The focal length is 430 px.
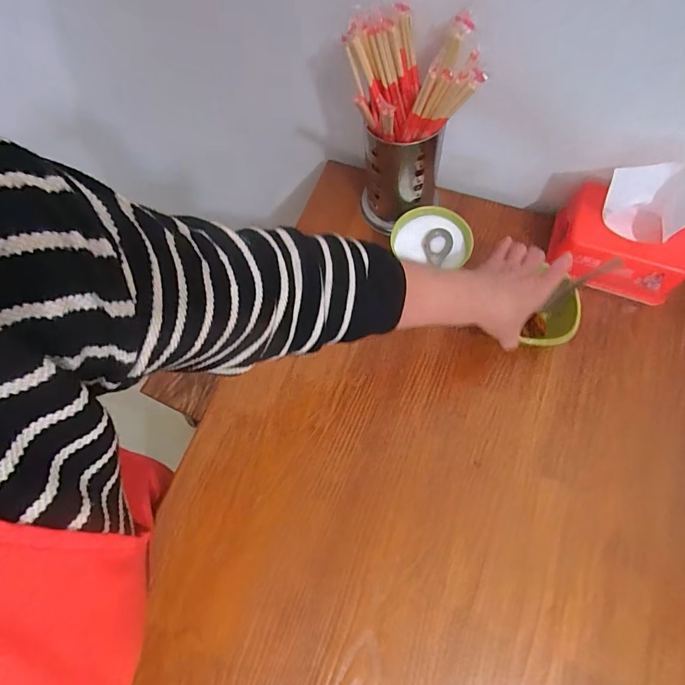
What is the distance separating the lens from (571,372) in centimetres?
54.8

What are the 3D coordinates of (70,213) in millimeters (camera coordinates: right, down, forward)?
(-108, -51, 170)

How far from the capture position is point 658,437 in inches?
20.35

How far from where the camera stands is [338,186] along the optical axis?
0.702 metres

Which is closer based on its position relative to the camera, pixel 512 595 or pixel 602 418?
pixel 512 595

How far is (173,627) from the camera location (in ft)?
1.512

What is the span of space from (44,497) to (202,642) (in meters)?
0.380

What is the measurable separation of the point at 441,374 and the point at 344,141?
0.420m

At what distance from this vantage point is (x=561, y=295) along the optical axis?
1.743ft

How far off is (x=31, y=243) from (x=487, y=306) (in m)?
0.361

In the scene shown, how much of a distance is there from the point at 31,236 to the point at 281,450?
416 mm

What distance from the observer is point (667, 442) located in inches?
20.23

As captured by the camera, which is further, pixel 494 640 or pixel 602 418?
pixel 602 418

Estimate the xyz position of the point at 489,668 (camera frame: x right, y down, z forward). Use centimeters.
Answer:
(15.3, 33.9, 43.9)

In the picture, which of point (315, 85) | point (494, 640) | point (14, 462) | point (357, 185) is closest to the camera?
point (14, 462)

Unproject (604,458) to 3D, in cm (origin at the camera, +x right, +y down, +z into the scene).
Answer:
(31.8, 14.1, 51.2)

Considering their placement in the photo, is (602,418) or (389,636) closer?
(389,636)

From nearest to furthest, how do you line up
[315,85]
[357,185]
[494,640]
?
[494,640]
[315,85]
[357,185]

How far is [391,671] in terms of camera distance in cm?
44.3

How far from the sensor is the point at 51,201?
16.7cm

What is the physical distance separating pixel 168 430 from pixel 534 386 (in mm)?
1109

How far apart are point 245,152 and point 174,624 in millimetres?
713

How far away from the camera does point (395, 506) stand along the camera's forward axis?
0.504m
